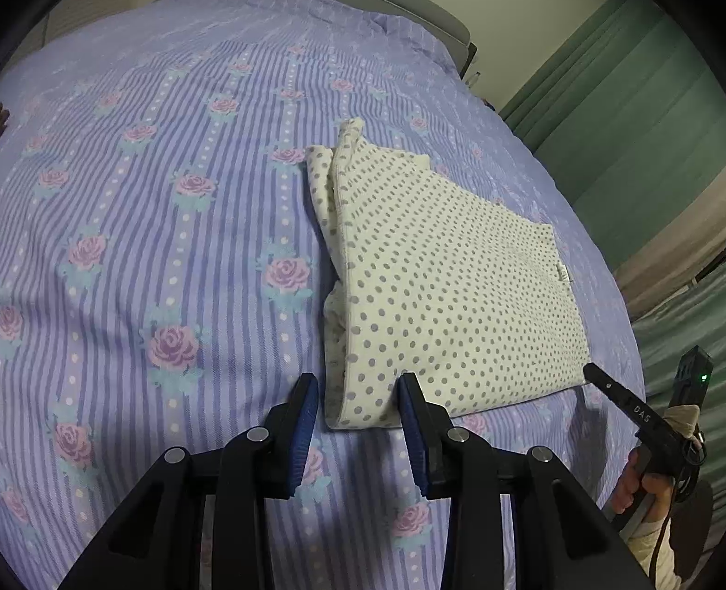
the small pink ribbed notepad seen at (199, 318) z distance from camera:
no small pink ribbed notepad in this image
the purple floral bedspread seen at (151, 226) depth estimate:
0.107 metres
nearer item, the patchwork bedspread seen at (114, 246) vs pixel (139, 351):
not in frame
